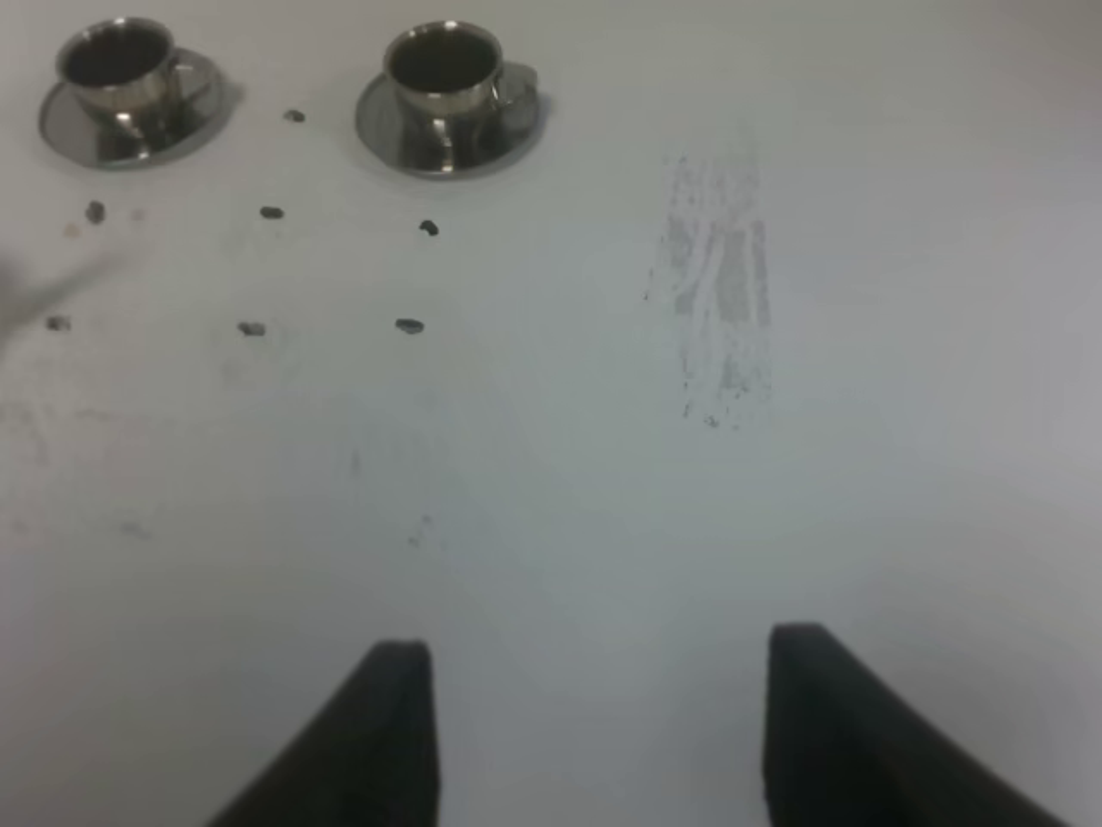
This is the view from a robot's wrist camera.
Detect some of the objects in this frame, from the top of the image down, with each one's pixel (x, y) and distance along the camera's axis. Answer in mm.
- metal cup: [121, 71], 528 mm
- metal cup: [448, 78], 522 mm
- metal saucer: [64, 124], 530 mm
- metal saucer: [383, 126], 527 mm

